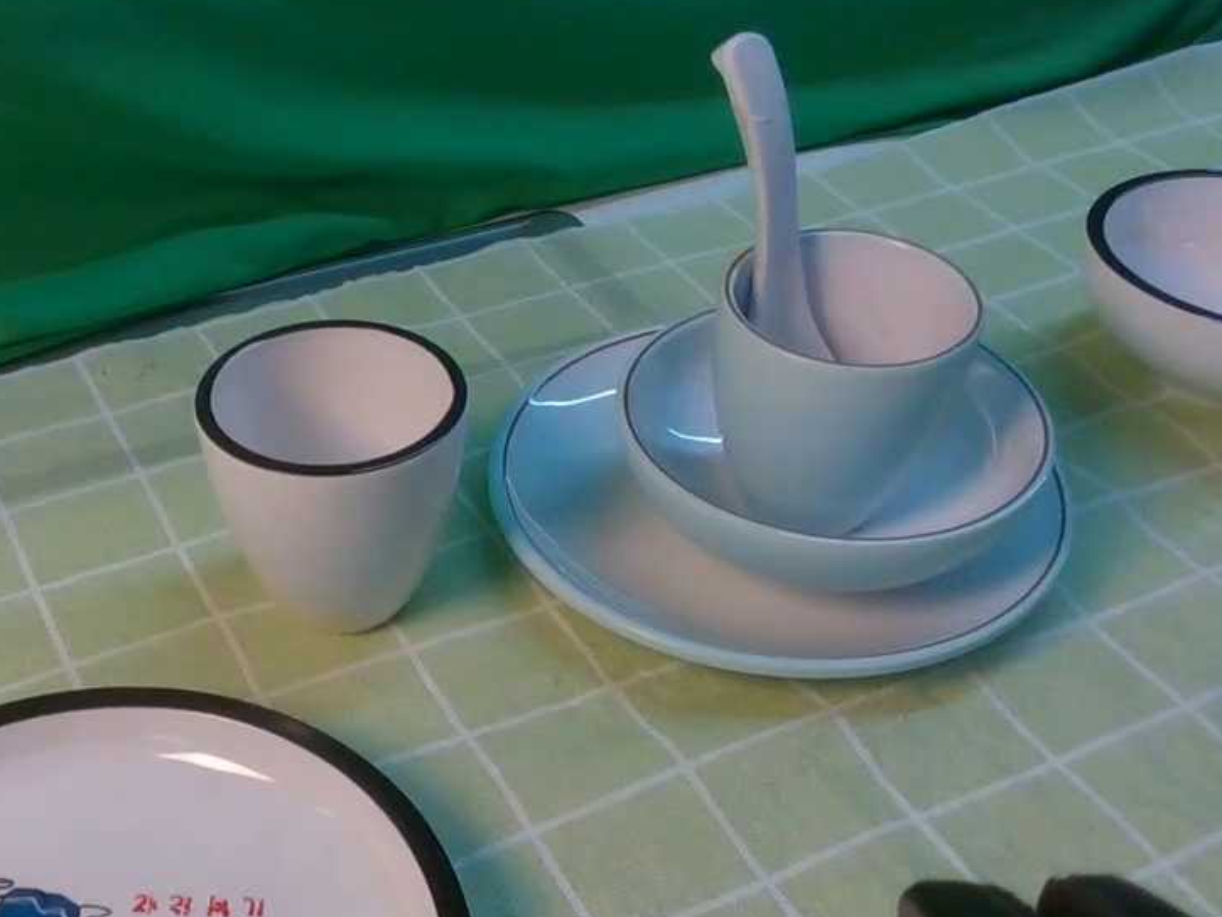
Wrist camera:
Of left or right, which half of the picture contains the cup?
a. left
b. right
a
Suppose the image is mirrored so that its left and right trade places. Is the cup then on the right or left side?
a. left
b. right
b
